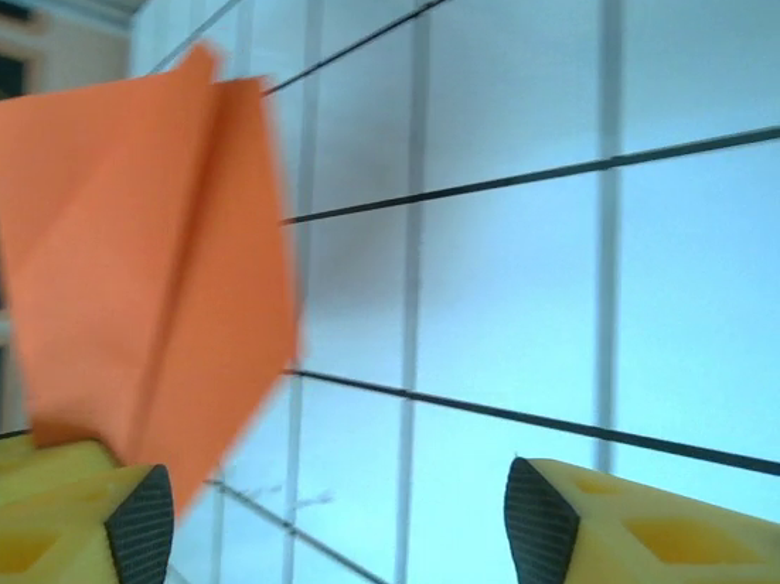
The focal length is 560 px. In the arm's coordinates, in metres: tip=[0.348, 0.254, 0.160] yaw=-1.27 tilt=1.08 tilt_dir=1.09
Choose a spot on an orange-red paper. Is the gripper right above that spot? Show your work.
Orange-red paper: pixel (133, 207)
Spot straight below the gripper: (705, 440)
Gap right in the picture ≈ -0.091 m
Gap up in the picture ≈ 0.075 m
Picture right, in the arm's axes = (cos(yaw), sin(yaw)) = (cos(-1.27), sin(-1.27)) = (0.296, -0.955)
Picture up, in the arm's axes = (-sin(yaw), cos(yaw)) = (0.955, 0.296)
Move = gap right × picture right + gap up × picture up = -0.091 × (0.296, -0.955) + 0.075 × (0.955, 0.296) = (0.045, 0.109) m
Goal = tip + move = (0.348, 0.254) + (0.045, 0.109) = (0.393, 0.363) m
Distance to move = √(0.045² + 0.109²) = 0.118 m
Lined up (within 0.02 m)? 0.118 ≥ 0.02, so no
